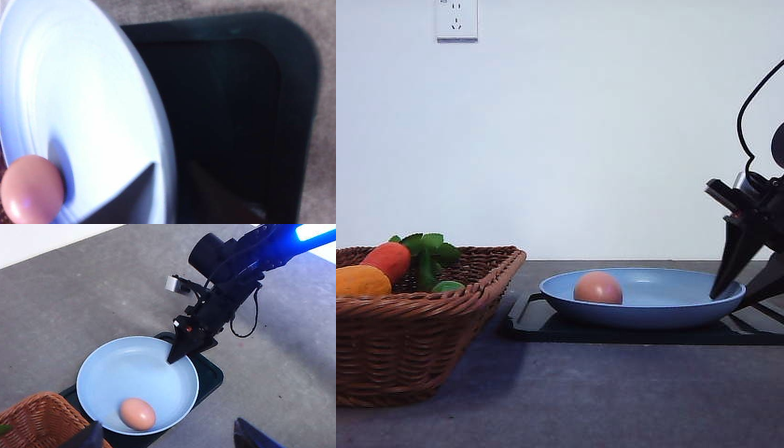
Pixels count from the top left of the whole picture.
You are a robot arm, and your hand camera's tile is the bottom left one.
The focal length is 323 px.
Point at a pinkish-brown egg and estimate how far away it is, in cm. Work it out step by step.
Pixel: (137, 413)
Edge pixels: (121, 402), (153, 425)
Size in pixels = √((153 - 121)² + (425 - 402)²) = 39 px
Real size ≈ 6.2 cm
Distance from the camera = focal length · real size / size in pixels = 323 · 6.2 / 39 = 51.3 cm
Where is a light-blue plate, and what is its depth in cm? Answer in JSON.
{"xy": [129, 372], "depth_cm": 58.9}
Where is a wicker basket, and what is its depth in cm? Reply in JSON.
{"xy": [29, 422], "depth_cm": 46.6}
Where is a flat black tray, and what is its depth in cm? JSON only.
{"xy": [210, 375], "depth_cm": 60.3}
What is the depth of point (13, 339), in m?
0.63
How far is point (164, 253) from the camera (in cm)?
89.8
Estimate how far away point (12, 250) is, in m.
0.78
